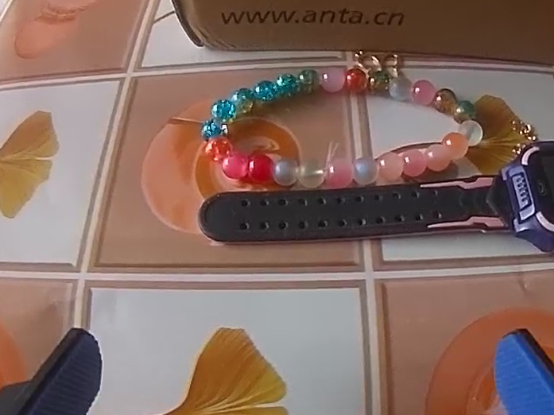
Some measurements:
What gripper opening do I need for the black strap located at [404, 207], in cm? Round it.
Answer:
2 cm
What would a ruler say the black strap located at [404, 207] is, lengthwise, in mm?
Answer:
104 mm
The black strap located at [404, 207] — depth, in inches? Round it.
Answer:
7 in
